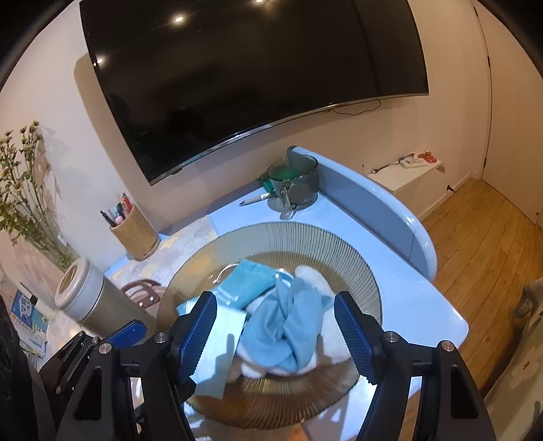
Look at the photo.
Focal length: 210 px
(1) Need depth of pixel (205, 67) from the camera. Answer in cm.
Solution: 27.8
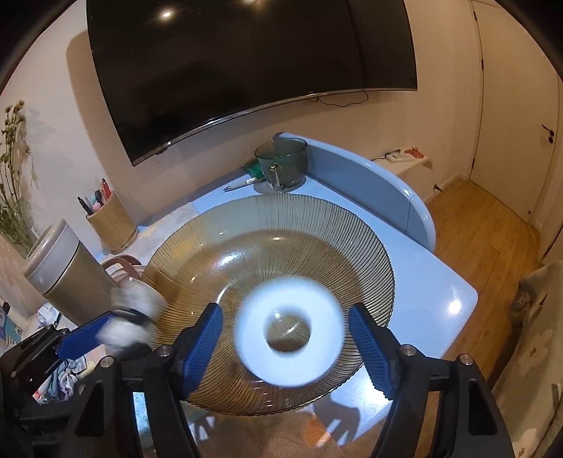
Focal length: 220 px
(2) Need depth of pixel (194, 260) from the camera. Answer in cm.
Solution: 28.8
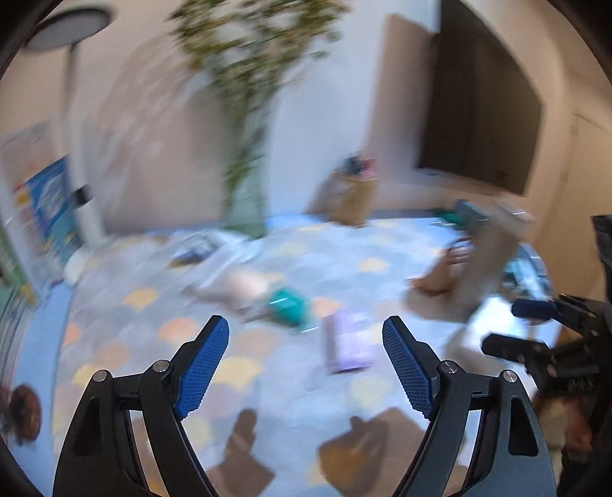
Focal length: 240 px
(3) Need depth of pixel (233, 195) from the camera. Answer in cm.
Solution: 41.5
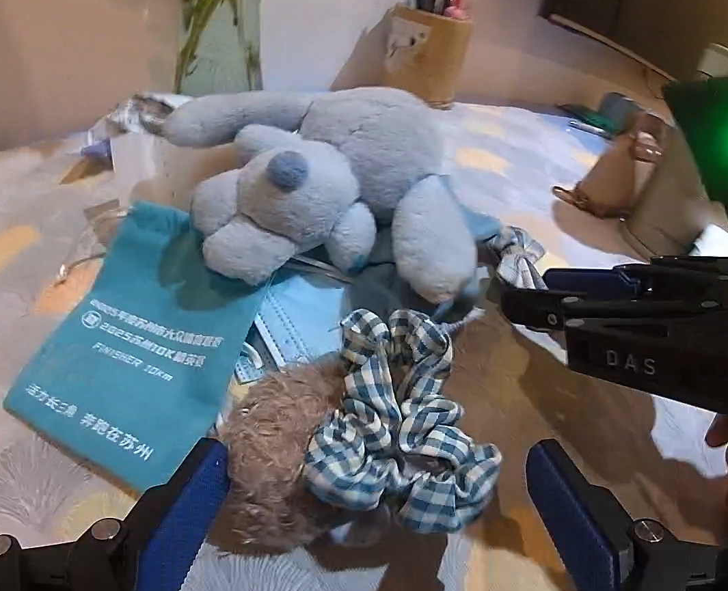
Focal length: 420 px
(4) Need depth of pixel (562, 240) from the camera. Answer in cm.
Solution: 28.7
